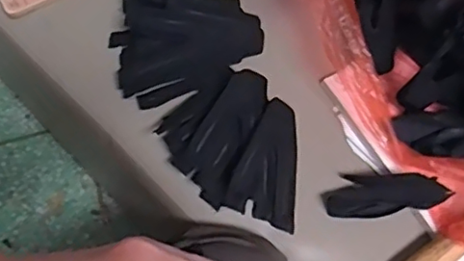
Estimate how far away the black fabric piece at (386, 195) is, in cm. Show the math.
Edges: (321, 202), (448, 189)
Real size ≈ 12.2 cm
Apparent size = √((448 − 321)² + (202 − 189)²) = 128 px
Focal length ≈ 580 px
Distance = focal length × real size ÷ apparent size = 580 × 12.2 ÷ 128 = 55.3 cm
